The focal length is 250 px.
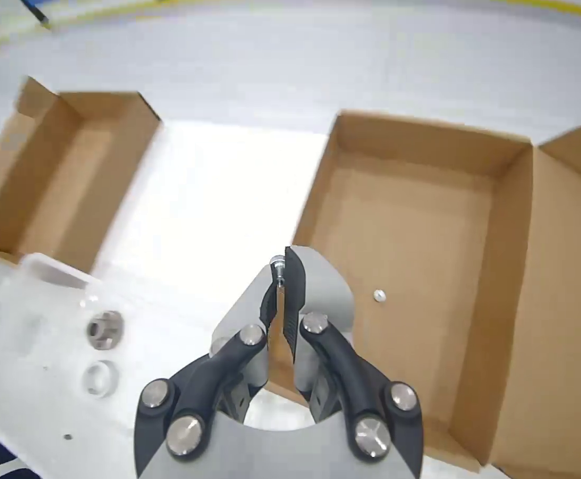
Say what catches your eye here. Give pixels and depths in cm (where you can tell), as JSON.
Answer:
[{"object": "grey metal hex fitting", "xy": [105, 330], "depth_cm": 32.6}, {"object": "small silver screw", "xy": [277, 262]}, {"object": "white plastic ring", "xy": [100, 378]}]

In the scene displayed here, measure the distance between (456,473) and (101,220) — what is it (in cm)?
55.5

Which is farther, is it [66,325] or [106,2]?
[106,2]

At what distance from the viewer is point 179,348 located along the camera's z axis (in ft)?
1.05

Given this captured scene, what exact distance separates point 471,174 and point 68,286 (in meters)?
0.59

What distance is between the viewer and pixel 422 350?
271mm

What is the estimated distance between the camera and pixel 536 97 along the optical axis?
88.9 centimetres

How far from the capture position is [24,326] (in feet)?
1.01

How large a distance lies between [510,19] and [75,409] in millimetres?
2020

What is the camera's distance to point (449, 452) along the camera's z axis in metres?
0.19

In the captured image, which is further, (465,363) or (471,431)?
(465,363)

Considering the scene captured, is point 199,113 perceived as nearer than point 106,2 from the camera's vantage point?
Yes

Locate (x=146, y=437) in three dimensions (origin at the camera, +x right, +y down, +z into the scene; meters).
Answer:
(-0.036, 0.049, 0.058)

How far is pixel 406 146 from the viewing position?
0.33 meters

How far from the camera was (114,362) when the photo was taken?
327 mm

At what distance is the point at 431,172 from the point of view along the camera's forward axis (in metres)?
0.34

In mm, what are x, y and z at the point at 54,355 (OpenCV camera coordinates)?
(-349, 172, 343)

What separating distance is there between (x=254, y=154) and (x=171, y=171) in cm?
14.6
